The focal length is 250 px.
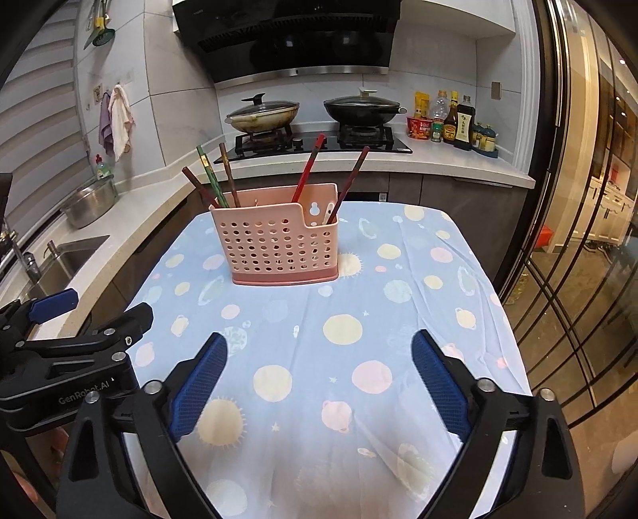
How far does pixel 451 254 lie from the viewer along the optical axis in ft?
1.46

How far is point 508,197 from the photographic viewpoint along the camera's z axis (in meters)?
0.75

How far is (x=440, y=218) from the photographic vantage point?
0.54 metres

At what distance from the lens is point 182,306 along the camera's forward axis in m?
0.38

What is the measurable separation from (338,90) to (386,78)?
26.3cm

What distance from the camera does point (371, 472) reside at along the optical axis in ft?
0.62

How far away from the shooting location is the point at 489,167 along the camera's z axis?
725mm

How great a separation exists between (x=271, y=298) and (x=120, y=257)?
0.40 meters

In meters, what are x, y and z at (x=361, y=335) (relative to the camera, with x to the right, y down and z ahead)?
(0.056, 0.091, 0.327)

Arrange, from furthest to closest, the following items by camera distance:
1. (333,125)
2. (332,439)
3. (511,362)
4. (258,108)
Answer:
1. (333,125)
2. (258,108)
3. (511,362)
4. (332,439)

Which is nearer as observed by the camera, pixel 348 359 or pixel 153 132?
pixel 348 359

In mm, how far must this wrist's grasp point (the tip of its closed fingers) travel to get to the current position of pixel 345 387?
179

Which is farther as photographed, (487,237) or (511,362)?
(487,237)

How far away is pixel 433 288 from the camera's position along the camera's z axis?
38.2cm

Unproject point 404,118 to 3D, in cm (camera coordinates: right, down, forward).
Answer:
(44.8, -80.1, 109.6)

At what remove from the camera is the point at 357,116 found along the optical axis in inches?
32.58

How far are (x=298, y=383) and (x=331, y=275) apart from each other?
7.50 inches

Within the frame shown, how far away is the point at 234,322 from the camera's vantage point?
0.35 meters

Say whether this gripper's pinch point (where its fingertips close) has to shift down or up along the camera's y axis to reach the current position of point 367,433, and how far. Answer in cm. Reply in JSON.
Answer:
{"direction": "down", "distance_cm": 14.5}

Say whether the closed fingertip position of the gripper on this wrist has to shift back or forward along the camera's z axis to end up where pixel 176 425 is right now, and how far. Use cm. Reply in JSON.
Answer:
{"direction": "back", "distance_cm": 7.8}

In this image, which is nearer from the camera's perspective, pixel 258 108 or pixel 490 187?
pixel 490 187

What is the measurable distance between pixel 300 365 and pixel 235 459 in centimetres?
14.8

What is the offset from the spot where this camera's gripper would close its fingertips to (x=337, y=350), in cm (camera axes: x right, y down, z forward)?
(2.1, 7.0, 18.2)

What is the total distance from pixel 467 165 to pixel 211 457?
101.5 cm

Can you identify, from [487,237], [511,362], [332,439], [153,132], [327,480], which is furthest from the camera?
[487,237]

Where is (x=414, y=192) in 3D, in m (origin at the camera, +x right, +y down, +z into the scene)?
(0.330, -0.268, 0.799)

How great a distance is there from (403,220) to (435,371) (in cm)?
50.1
